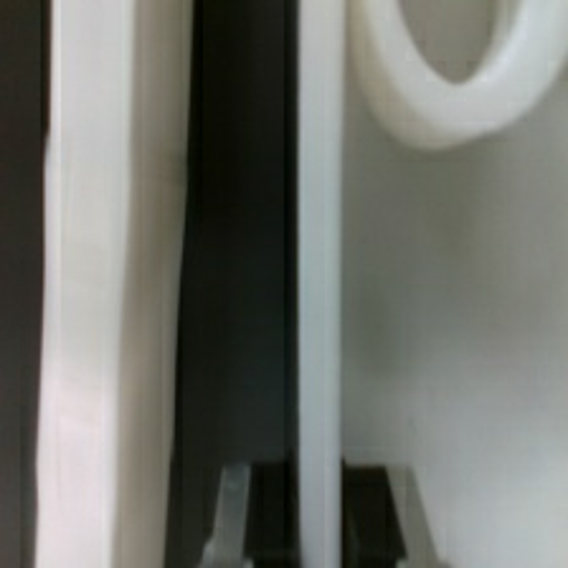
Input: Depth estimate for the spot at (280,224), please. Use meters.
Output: Measured from the camera, the spot at (280,224) is 0.116 meters away.
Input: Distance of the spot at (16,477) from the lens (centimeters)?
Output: The camera sees the spot at (16,477) at a depth of 13.8 centimeters.
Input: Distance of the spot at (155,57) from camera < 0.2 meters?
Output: Yes.
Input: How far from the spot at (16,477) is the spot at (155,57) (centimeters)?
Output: The 3D distance between the spot at (155,57) and the spot at (16,477) comes to 10.0 centimeters.
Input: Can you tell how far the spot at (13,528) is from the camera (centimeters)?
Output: In camera coordinates, the spot at (13,528) has a depth of 14.0 centimeters.
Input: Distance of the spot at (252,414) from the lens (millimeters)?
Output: Measured from the camera, the spot at (252,414) is 121 millimeters away.
